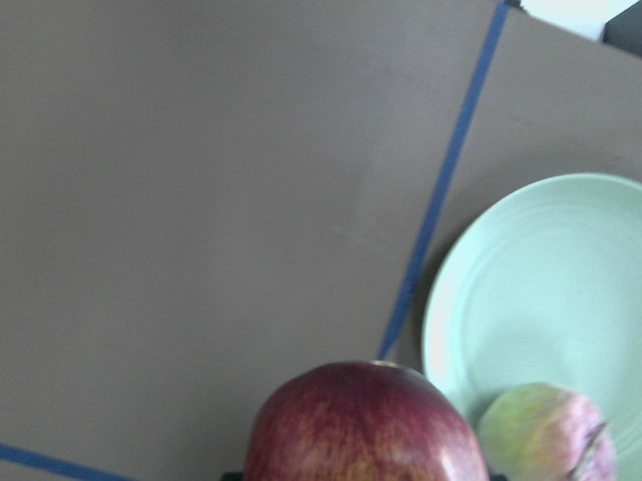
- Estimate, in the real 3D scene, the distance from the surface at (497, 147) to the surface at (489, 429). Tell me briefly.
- Around 0.199 m.
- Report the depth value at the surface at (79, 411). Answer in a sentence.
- Its depth is about 0.313 m.
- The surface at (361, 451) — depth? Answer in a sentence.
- I'd estimate 0.138 m.
